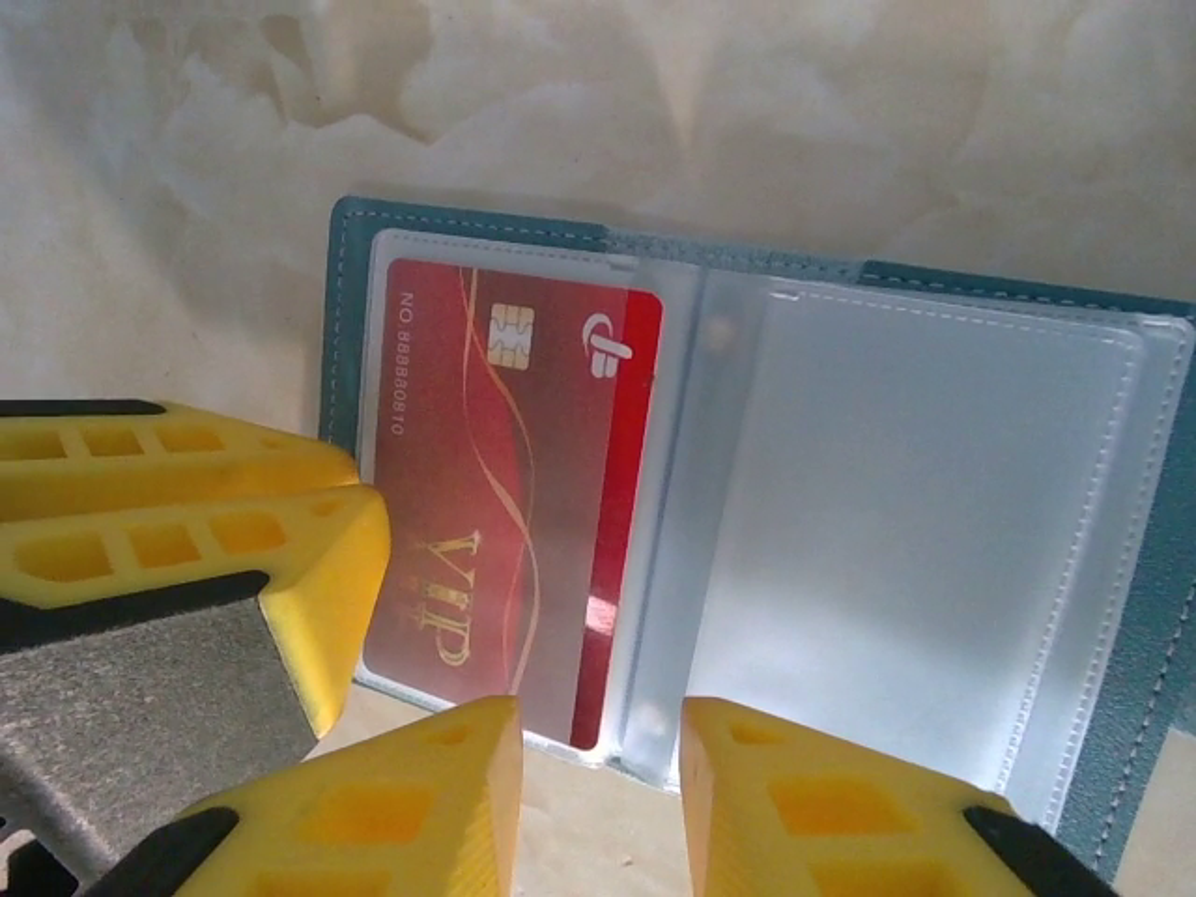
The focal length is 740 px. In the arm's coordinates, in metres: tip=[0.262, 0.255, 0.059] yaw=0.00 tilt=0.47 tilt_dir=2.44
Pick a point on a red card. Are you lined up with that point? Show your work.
Red card: pixel (516, 374)
Going straight down, the gripper lands at: (681, 624)
Offset right in the picture ≈ -0.030 m
Offset up in the picture ≈ 0.044 m
Picture right, in the arm's axes = (cos(yaw), sin(yaw)) = (cos(0.00), sin(0.00)) = (1.000, 0.000)
Picture up, in the arm's axes = (-sin(yaw), cos(yaw)) = (0.000, 1.000)
Move = offset right × picture right + offset up × picture up = -0.030 × (1.000, 0.000) + 0.044 × (0.000, 1.000) = (-0.030, 0.044) m
Target = tip + move = (0.262, 0.255) + (-0.030, 0.044) = (0.232, 0.299) m
Length of the move = √((-0.030)² + 0.044²) = 0.053 m
Lined up (within 0.02 m)? 0.053 ≥ 0.02, so no
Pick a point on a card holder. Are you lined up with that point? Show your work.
Card holder: pixel (894, 490)
Going straight down, the gripper lands at: (681, 624)
Offset right in the picture ≈ 0.034 m
Offset up in the picture ≈ 0.027 m
Picture right, in the arm's axes = (cos(yaw), sin(yaw)) = (cos(0.00), sin(0.00)) = (1.000, 0.000)
Picture up, in the arm's axes = (-sin(yaw), cos(yaw)) = (0.000, 1.000)
Move = offset right × picture right + offset up × picture up = 0.034 × (1.000, 0.000) + 0.027 × (0.000, 1.000) = (0.034, 0.027) m
Target = tip + move = (0.262, 0.255) + (0.034, 0.027) = (0.296, 0.282) m
Length of the move = √(0.034² + 0.027²) = 0.043 m
Lined up (within 0.02 m)? 0.043 ≥ 0.02, so no
